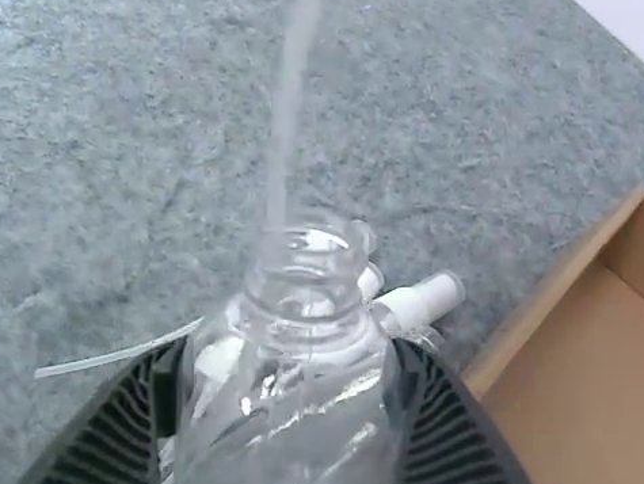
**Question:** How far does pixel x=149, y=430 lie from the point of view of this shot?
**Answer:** Depth: 9.8cm.

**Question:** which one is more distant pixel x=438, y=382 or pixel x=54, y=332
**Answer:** Pixel x=54, y=332, by depth.

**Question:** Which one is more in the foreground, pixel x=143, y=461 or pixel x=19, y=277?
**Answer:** Pixel x=143, y=461 is closest.

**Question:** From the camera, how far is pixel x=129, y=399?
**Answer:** Estimated at 10.3cm.

